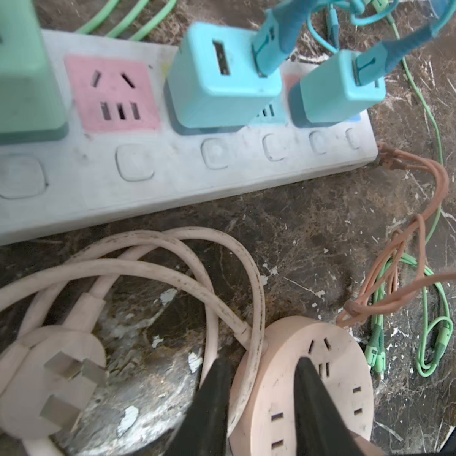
Which side of the gripper, from the camera's view, would an incorrect description put the pink outlet seen at [111, 84] on, left or right?
=> right
After a top-bottom mirror of this image, would the pink outlet seen at [111, 84] sit in the right or left half?
=> left
